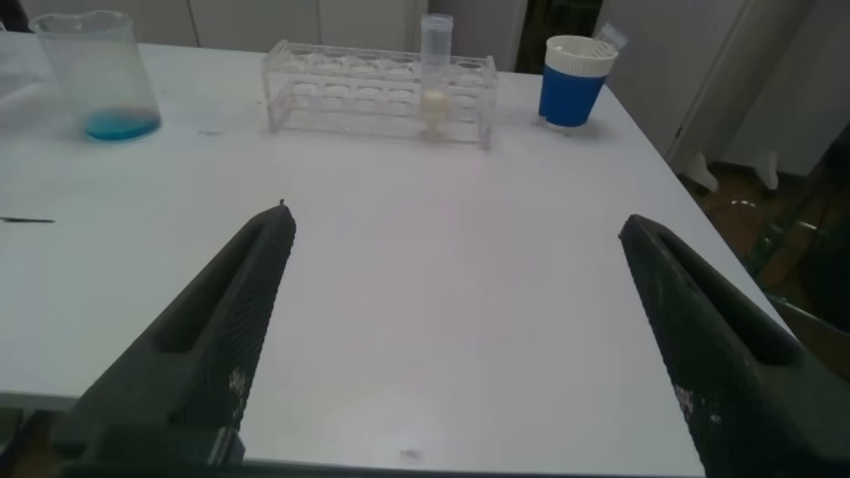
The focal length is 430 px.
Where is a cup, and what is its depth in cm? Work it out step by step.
Location: (579, 55)
Endpoints: (572, 127), (583, 37)
Size in the image = √((583 − 572)² + (127 − 37)²) = 91 px
Real size ≈ 10.1 cm
Distance from the camera = focal length × real size ÷ size in the image = 430 × 10.1 ÷ 91 = 47.7 cm
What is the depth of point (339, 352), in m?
0.265
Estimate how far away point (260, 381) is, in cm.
24.7
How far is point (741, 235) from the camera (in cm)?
149.4
